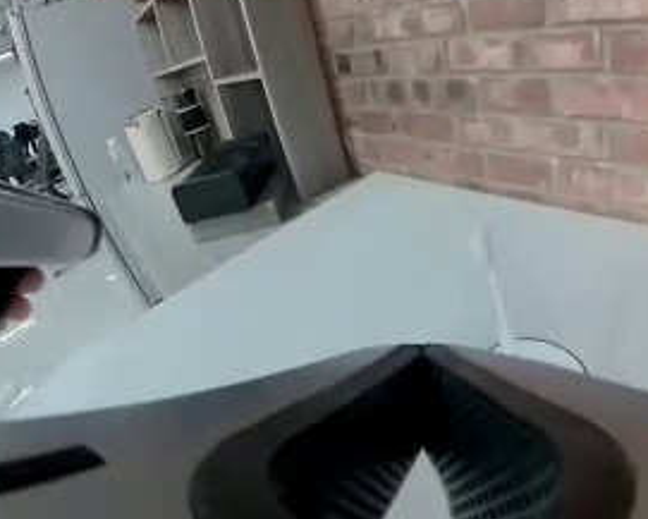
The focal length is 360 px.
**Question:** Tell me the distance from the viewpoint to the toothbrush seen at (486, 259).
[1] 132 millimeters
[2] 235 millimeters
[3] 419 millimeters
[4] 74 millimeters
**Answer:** 3

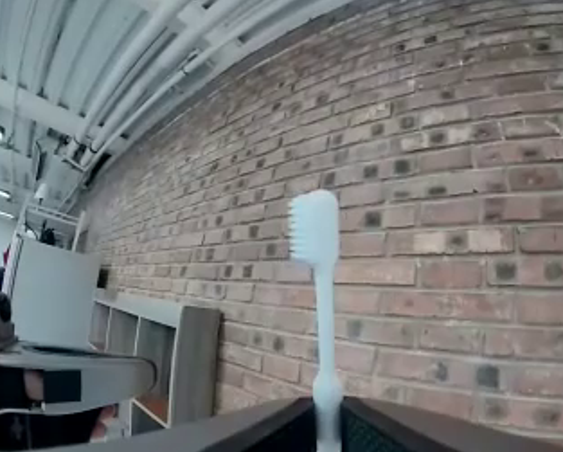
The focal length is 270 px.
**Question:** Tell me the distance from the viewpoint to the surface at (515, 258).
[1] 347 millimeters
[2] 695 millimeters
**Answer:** 1

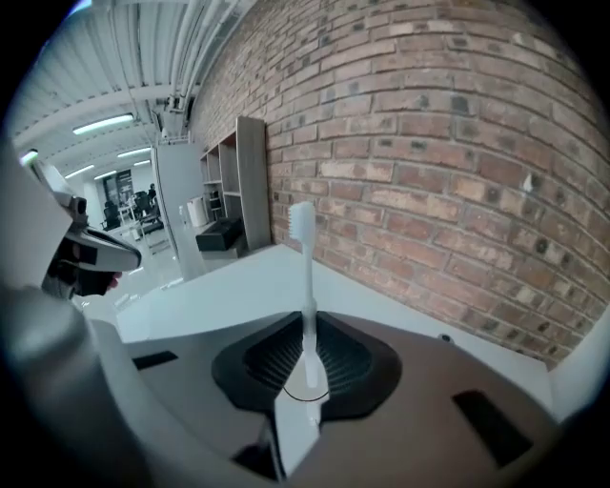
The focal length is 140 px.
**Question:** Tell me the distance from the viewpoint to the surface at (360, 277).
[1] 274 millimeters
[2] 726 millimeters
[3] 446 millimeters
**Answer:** 3

